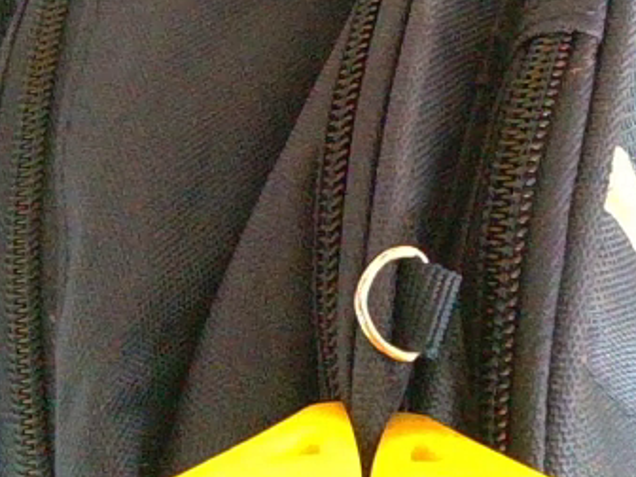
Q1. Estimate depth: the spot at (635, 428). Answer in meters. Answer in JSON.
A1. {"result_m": 0.121}

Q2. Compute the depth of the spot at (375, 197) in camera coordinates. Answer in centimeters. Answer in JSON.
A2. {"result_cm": 9.7}

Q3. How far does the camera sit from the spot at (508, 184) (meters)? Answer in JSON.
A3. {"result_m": 0.099}

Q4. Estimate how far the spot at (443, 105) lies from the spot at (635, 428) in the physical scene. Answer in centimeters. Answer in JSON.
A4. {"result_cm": 6.3}

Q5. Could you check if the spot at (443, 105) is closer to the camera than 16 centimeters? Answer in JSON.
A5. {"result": true}

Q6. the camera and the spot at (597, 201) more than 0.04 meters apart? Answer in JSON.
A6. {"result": true}

